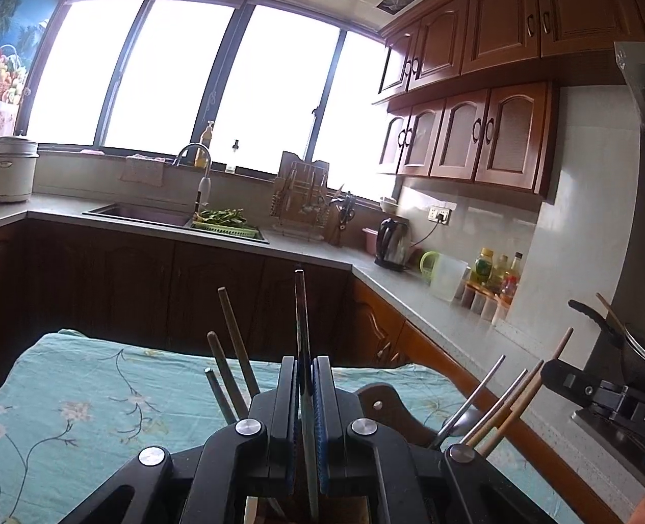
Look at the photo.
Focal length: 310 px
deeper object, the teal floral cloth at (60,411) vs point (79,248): point (79,248)
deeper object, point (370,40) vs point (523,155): point (370,40)
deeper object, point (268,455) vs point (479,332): point (479,332)
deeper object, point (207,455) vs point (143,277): point (143,277)
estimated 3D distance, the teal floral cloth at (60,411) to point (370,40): 273 centimetres
